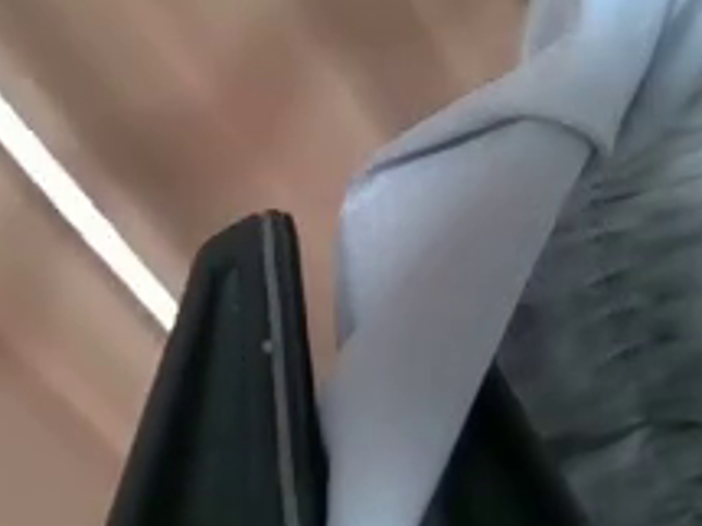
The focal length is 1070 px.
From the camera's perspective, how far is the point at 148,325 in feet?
2.410

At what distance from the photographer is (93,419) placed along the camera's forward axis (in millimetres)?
773

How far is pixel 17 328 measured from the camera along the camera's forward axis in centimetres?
70.7

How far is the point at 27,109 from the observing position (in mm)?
627

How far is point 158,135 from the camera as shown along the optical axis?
2.196ft

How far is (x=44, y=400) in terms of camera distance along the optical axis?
75.2 centimetres

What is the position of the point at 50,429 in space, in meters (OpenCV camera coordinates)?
(-0.226, 0.125, 0.768)

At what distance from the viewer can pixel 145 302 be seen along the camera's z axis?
725 mm

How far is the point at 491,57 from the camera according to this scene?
0.740m

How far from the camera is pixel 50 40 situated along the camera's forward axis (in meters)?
0.614
